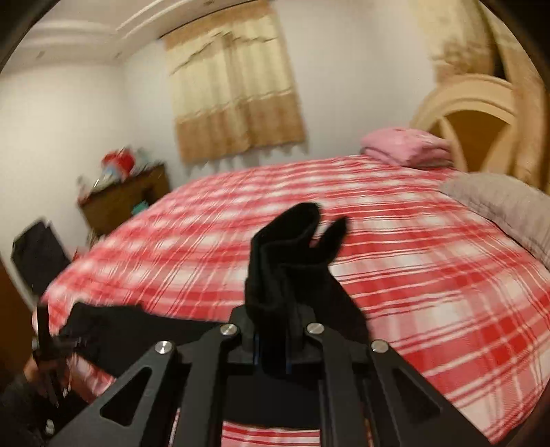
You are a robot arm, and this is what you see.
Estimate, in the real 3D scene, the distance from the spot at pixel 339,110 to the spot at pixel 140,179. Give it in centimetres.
approx 236.6 centimetres
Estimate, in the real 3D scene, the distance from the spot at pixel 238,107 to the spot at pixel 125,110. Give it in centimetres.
approx 186.7 centimetres
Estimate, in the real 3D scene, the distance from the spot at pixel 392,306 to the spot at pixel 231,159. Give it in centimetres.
approx 243.9 centimetres
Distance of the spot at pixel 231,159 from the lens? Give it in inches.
94.0 inches from the camera.
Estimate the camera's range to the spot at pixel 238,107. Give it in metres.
Estimated at 1.975 metres.
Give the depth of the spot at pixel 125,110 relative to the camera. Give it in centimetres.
The spot at pixel 125,110 sits about 217.7 centimetres away.
